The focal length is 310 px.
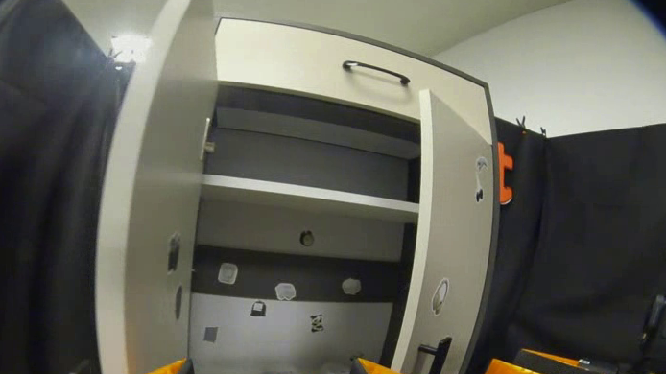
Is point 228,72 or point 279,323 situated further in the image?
point 279,323

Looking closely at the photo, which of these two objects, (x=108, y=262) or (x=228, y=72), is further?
(x=228, y=72)

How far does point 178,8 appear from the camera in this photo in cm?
13.9

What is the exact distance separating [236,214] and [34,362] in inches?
29.24

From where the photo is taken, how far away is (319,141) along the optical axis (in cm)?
71.8

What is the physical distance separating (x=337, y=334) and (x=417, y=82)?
2.063 ft

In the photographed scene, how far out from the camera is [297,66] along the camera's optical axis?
442mm

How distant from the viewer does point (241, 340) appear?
57.6 centimetres

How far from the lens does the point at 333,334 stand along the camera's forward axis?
2.112ft

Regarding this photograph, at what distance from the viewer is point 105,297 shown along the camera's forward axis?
102mm

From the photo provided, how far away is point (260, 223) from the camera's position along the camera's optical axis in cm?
64.5

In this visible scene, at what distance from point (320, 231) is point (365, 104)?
1.151 feet

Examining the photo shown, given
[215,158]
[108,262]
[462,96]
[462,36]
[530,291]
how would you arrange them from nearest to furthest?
1. [108,262]
2. [462,96]
3. [215,158]
4. [530,291]
5. [462,36]

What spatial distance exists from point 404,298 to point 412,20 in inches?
71.04

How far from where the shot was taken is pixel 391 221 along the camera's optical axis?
2.334 ft

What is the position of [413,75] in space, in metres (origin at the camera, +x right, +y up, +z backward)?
(0.148, 0.225, -0.502)

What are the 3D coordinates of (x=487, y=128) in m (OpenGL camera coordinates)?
(0.297, 0.135, -0.528)

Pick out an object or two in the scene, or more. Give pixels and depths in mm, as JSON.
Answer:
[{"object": "shoe cabinet", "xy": [322, 62], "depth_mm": 456}]
